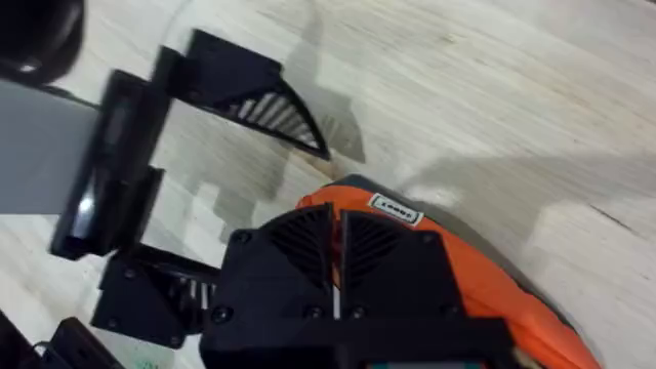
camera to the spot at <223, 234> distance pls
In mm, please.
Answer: 357
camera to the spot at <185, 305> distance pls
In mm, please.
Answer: 222
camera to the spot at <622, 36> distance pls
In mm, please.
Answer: 264
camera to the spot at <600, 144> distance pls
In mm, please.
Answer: 266
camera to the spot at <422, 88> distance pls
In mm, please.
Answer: 304
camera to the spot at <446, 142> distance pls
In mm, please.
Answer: 297
